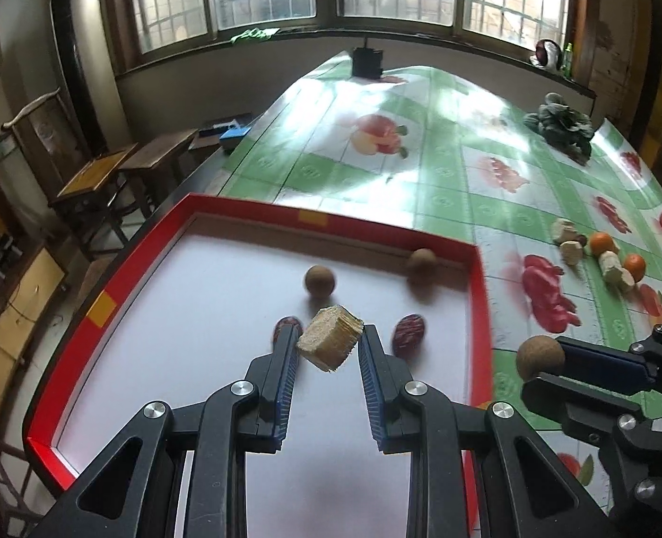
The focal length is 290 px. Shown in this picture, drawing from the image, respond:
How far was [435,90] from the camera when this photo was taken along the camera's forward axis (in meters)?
0.43

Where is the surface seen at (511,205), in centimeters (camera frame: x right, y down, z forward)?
(20.5, -7.1, 27.9)

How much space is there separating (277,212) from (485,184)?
246 millimetres

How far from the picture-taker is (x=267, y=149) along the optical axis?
314 millimetres

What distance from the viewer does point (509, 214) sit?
270mm

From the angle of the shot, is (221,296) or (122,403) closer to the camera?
(122,403)

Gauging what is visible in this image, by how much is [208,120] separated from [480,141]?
57.88 inches

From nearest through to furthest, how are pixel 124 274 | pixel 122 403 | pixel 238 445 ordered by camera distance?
pixel 238 445 < pixel 122 403 < pixel 124 274

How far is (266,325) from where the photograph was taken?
7.22 inches

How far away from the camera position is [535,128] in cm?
44.4

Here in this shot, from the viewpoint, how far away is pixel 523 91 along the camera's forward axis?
3.062 feet

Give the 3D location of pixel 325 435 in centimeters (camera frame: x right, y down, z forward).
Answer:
(-0.3, 8.9, 13.8)

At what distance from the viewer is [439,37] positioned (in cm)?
93.4

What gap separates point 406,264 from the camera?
8.05 inches

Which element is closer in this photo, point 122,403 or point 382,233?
point 122,403

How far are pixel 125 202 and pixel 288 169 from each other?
1624 mm

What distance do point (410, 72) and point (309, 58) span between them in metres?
0.87

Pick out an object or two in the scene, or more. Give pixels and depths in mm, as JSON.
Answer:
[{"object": "red-rimmed tray", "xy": [245, 209], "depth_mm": 240}, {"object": "tan sugarcane chunk", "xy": [328, 344], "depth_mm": 105}, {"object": "small black pot", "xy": [367, 61], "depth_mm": 420}]
